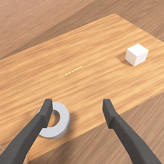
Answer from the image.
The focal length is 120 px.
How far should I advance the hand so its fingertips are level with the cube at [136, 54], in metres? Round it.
0.12 m.
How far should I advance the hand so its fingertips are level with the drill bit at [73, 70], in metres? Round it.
0.14 m.
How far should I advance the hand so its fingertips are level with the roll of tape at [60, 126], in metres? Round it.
0.02 m.
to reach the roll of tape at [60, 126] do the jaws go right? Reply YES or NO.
NO.
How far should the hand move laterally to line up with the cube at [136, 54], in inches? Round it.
Right by 5 in.
